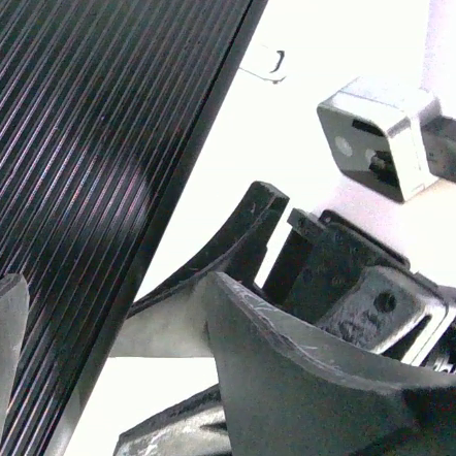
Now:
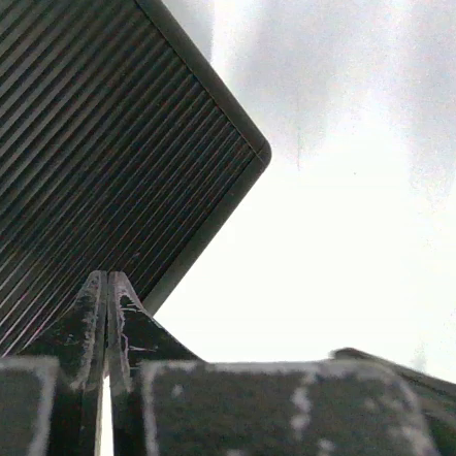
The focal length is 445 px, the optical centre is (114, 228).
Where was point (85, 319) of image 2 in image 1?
on the gripper
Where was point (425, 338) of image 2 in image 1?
[346, 203]
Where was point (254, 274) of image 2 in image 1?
[226, 131]
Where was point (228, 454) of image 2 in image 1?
on the gripper
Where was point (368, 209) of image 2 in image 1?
[303, 77]
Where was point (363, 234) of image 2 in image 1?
[301, 101]
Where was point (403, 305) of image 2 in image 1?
[331, 171]
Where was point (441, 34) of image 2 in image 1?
out of view
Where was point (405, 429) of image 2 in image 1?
on the gripper
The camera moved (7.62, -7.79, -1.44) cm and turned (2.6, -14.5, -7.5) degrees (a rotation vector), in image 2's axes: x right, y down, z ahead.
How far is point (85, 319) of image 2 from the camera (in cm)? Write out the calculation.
In image 1: it moves with the camera, so can't triangulate
Depth by eye ~ 9.9 cm
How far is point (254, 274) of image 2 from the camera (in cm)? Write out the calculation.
In image 1: (226, 131)
Lens distortion: small
Without the rotation = (226, 131) rotated by (-2.6, 14.5, 7.5) degrees = (367, 168)
Shift in x = 367 - 254 = 113 px
Pixels from centre = 367 - 114 = 253 px
Depth = (focal length * move right - pixels from centre * move ahead) / shift = (445 * 7.62 - 253 * (-1.44)) / 113 = (3390.9 - (-364.32)) / 113 = 3755.22 / 113 = 33.2 cm
